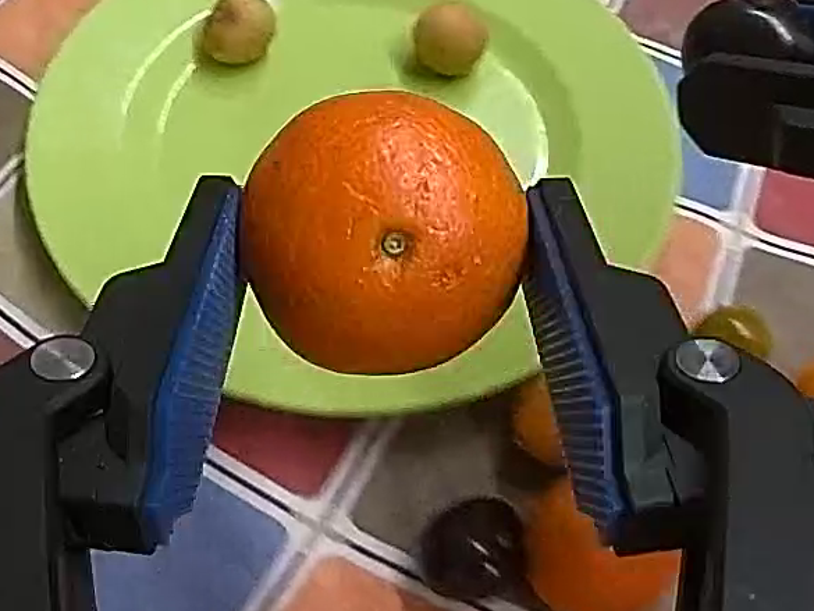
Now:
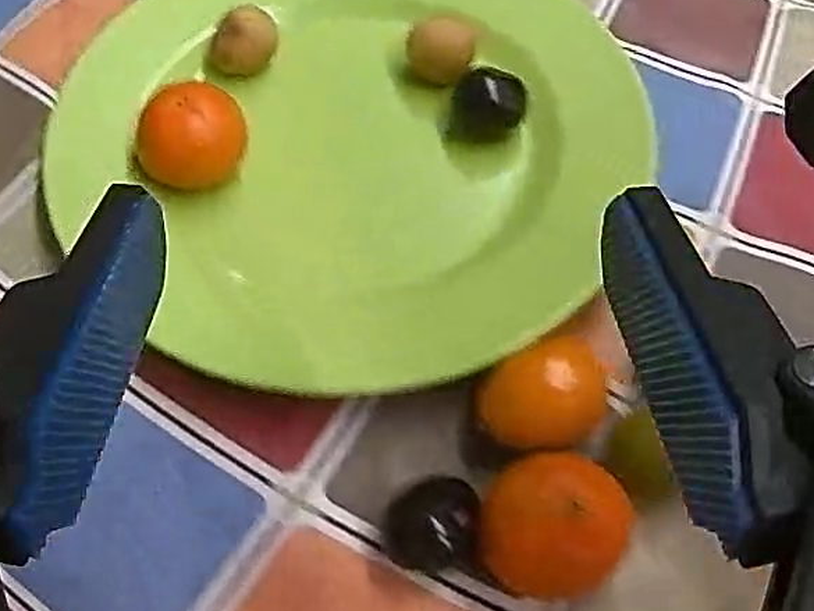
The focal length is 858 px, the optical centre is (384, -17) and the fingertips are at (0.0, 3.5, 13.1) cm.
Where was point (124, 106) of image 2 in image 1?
[111, 97]
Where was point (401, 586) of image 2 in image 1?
out of view
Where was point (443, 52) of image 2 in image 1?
[452, 40]
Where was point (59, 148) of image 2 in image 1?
[42, 142]
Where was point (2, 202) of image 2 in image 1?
out of view
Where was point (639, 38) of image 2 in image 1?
[648, 30]
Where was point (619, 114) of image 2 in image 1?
[637, 109]
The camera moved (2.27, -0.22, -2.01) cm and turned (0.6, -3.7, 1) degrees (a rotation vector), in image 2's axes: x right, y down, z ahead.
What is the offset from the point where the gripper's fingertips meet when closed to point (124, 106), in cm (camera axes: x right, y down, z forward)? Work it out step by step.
Match in image 1: (111, 97)
Lens distortion: small
Without the rotation = (111, 97) rotated by (-0.6, 3.7, -1) degrees = (173, 108)
Disparity in x = 173 - 124 = 49 px
Pixels from centre = 173 - 384 = -211 px
Depth = (focal length · move right - pixels from centre · move ahead) / disparity = (858 · 2.27 - (-211) · (-2.01)) / 49 = (1947.66 - 424.11) / 49 = 1523.55 / 49 = 31.1 cm
Right of the camera ≈ -9.8 cm
Down from the camera ≈ 4.7 cm
From the fingertips = (right, down, depth) - fingertips = (-9.8, 4.7, 31.1) - (0.0, 3.5, 13.1) = (-9.8, 1.2, 18.0) cm
Between the fingers? no
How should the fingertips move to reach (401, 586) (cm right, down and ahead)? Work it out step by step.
Match in image 1: out of view, so can't triangulate
Depth by eye ≈ 19.0 cm
Right of the camera ≈ 0.5 cm
Down from the camera ≈ 16.3 cm
From the fingertips = (right, down, depth) - fingertips = (0.5, 16.3, 19.0) - (0.0, 3.5, 13.1) = (0.5, 12.8, 5.9) cm
Between the fingers? no
